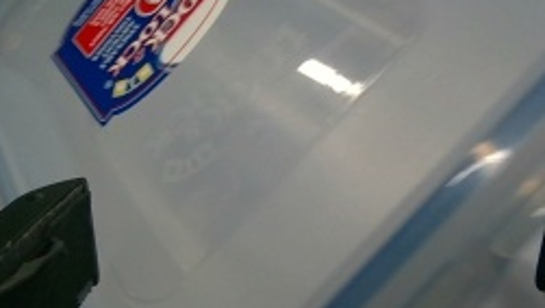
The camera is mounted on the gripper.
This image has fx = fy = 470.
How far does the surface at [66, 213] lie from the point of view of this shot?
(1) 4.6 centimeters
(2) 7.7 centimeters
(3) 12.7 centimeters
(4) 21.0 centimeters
2

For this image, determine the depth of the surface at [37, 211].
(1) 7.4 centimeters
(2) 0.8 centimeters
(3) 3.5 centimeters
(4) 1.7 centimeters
1

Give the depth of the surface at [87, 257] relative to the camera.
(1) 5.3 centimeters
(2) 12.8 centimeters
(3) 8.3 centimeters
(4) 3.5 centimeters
3

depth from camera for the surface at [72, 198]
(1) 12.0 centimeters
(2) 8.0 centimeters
2

